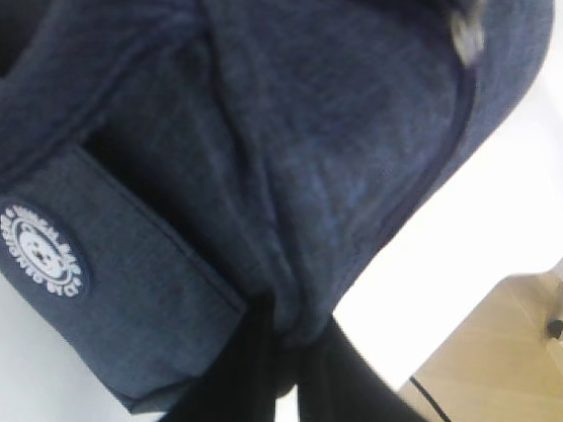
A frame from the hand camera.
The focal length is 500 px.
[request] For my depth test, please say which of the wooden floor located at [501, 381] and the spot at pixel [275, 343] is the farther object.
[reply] the wooden floor located at [501, 381]
